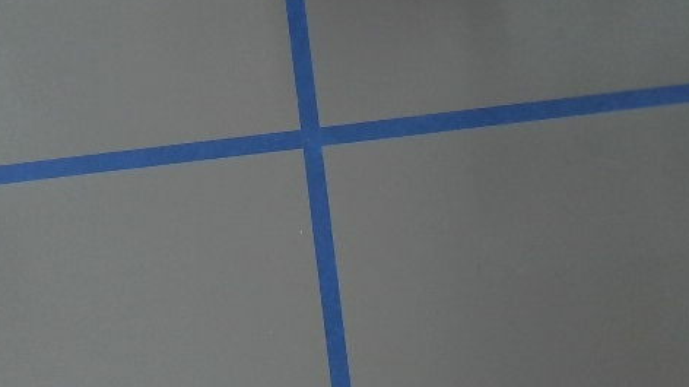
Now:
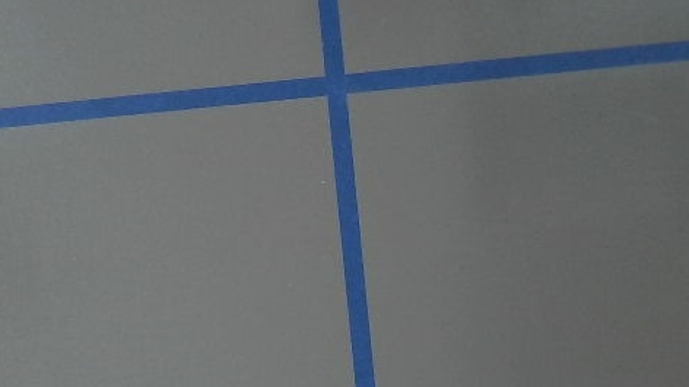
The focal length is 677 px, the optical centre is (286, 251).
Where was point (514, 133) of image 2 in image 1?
[485, 181]
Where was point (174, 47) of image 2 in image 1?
[154, 105]
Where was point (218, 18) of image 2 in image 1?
[195, 76]
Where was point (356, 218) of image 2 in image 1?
[334, 266]
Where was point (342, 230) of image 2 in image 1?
[320, 278]
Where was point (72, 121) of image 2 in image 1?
[56, 178]
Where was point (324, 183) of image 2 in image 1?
[302, 233]
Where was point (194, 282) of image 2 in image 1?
[177, 332]
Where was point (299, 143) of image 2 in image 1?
[277, 195]
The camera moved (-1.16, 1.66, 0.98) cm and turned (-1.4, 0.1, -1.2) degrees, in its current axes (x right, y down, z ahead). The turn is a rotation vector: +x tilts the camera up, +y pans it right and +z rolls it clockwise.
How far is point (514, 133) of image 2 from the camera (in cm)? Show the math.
Match in image 1: (485, 181)
Lens distortion: small
With the camera's turn undone = (485, 181) rotated by (1.4, -0.1, 1.2) degrees = (486, 168)
Parallax in y = 168 - 133 = 35 px
Pixels from centre = 168 - 251 = -83 px
Depth = (focal length · move down - pixels from centre · move ahead) / parallax = (677 · 1.66 - (-83) · 0.98) / 35 = (1123.82 - (-81.34)) / 35 = 1205.16 / 35 = 34.4 cm
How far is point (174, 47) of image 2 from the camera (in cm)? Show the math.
Match in image 1: (154, 105)
Lens distortion: small
With the camera's turn undone = (154, 105) rotated by (1.4, -0.1, 1.2) degrees = (155, 85)
Parallax in y = 85 - 47 = 38 px
Pixels from centre = 85 - 251 = -166 px
Depth = (focal length · move down - pixels from centre · move ahead) / parallax = (677 · 1.66 - (-166) · 0.98) / 38 = (1123.82 - (-162.68)) / 38 = 1286.5 / 38 = 33.9 cm
